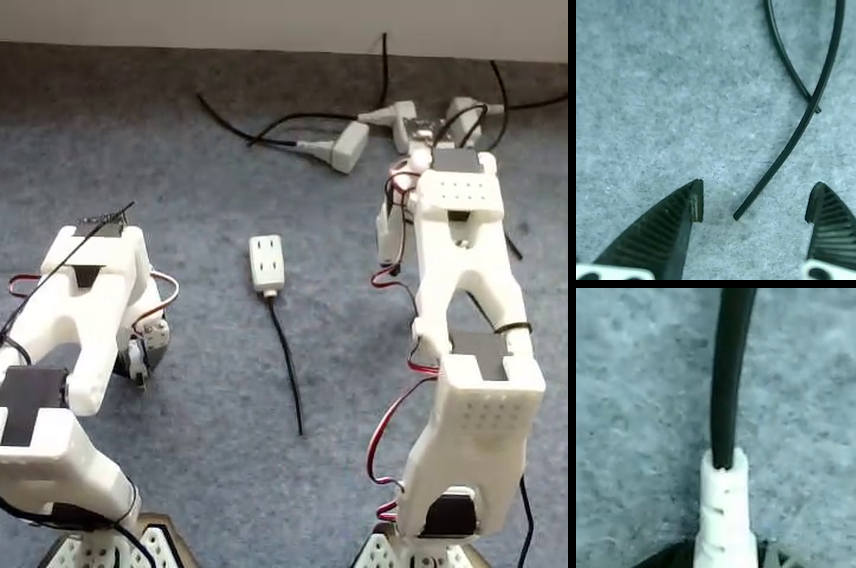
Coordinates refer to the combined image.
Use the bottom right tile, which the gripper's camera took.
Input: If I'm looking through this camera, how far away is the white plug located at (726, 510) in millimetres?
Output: 102 millimetres
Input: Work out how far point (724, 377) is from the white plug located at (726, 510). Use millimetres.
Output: 23 millimetres
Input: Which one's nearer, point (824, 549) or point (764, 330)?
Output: point (764, 330)
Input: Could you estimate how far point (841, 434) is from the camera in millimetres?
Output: 100 millimetres
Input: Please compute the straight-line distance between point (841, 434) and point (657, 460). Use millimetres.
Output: 31 millimetres
